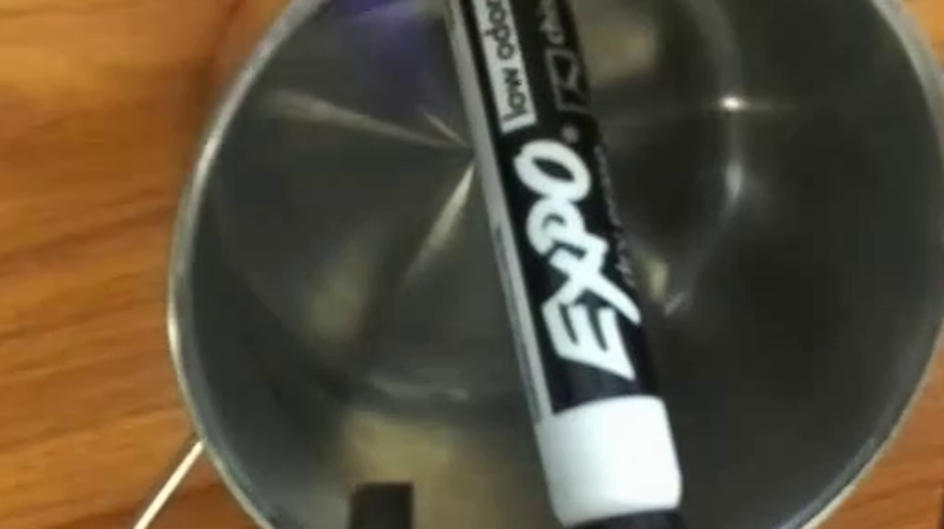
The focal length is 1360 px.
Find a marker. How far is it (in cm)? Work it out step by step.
Location: (578, 315)
Opposite edges: (514, 338), (645, 310)
Size in pixels = sqrt((645 - 514)^2 + (338 - 310)^2) = 134 px
Real size: about 1.6 cm
Depth = focal length * real size / size in pixels = 1360 * 1.6 / 134 = 16.2 cm
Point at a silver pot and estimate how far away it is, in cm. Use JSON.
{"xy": [776, 111], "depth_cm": 19.4}
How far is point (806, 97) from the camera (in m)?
0.183
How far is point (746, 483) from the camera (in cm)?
18.5
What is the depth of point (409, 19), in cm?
20.8
